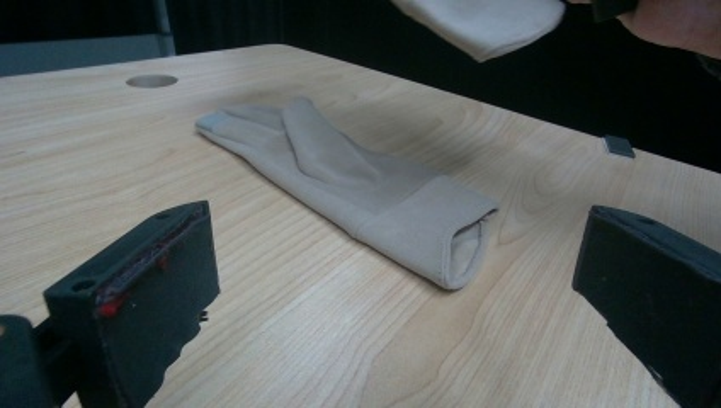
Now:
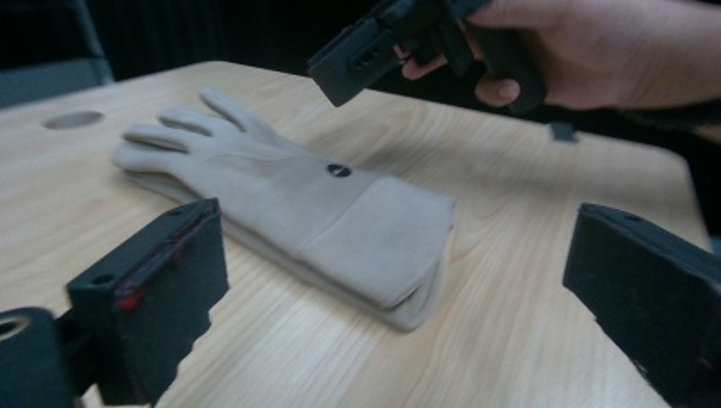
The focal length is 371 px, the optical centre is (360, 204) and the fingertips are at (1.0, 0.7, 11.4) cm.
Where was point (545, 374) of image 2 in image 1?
[583, 355]
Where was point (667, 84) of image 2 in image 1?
out of view
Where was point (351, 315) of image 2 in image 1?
[402, 273]
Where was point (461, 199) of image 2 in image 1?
[511, 192]
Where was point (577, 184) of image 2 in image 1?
[630, 195]
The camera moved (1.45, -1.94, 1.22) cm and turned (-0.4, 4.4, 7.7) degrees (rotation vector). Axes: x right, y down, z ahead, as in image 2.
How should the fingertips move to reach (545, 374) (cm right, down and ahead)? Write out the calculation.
Same point in image 1: (583, 355)
Lens distortion: small
Corrected for the turn = (583, 355) rotated by (0.4, -4.4, -7.7) degrees = (562, 318)
Parallax in y = 318 - 374 = -56 px
Pixels from centre = 318 - 204 = 114 px
Depth = (focal length * move down - pixels from centre * move ahead) / parallax = (371 * (-1.94) - 114 * 1.22) / (-56) = (-719.74 - 139.08) / (-56) = -858.82 / (-56) = 15.3 cm
Right of the camera = (x - centre x) * depth / focal length = (545 - 360) * 15.3 / 371 = 7.6 cm
Down from the camera = (y - centre y) * depth / focal length = (374 - 204) * 15.3 / 371 = 7.0 cm
Offset = (right, down, depth) - fingertips = (7.6, 7.0, 15.3) - (1.0, 0.7, 11.4) = (6.6, 6.3, 3.9) cm
Would closing now pinch that exact spot? no
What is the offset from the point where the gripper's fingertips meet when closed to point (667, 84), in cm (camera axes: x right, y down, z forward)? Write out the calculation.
Same point in image 1: out of view, so can't triangulate
Depth by eye ~ 21.0 cm
Right of the camera ~ 17.6 cm
Down from the camera ~ -6.9 cm
Offset = (right, down, depth) - fingertips = (17.6, -6.9, 21.0) - (1.0, 0.7, 11.4) = (16.6, -7.6, 9.6) cm
Would closing now pinch that exact spot? no
